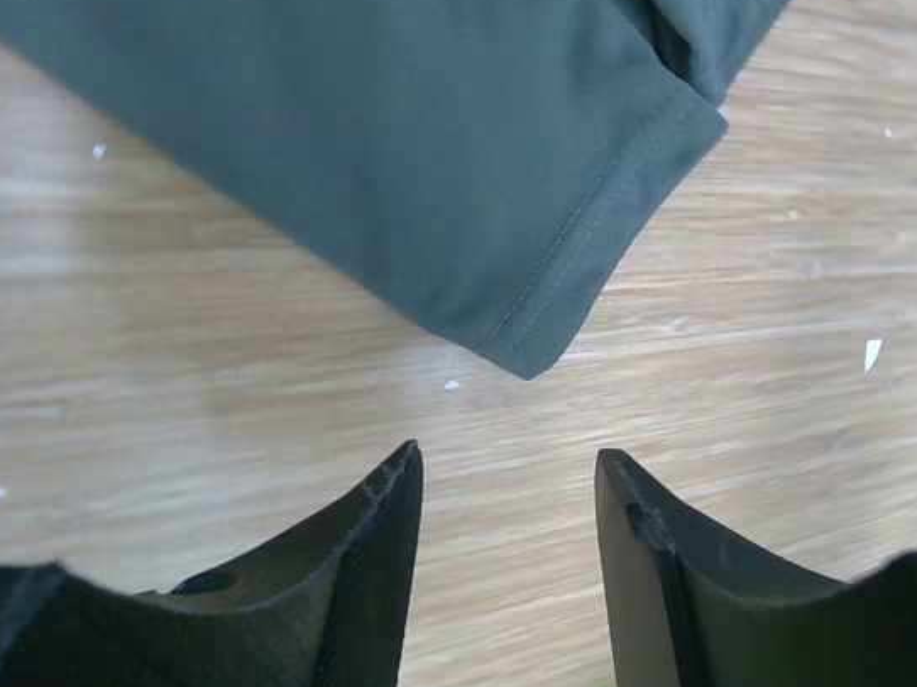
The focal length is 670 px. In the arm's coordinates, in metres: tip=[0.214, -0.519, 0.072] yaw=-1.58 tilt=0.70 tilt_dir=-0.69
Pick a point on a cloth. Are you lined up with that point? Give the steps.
Cloth: at (467, 139)
Spot straight below the gripper: (427, 391)
Error right in the picture ≈ 0.011 m
Error up in the picture ≈ 0.069 m
Picture right, in the arm's axes = (cos(yaw), sin(yaw)) = (cos(-1.58), sin(-1.58)) = (-0.009, -1.000)
Picture up, in the arm's axes = (-sin(yaw), cos(yaw)) = (1.000, -0.009)
Move = error right × picture right + error up × picture up = 0.011 × (-0.009, -1.000) + 0.069 × (1.000, -0.009) = (0.069, -0.012) m
Target = tip + move = (0.214, -0.519) + (0.069, -0.012) = (0.283, -0.531) m
Length of the move = √(0.069² + (-0.012)²) = 0.070 m
Lined up (within 0.02 m)? 0.070 ≥ 0.02, so no
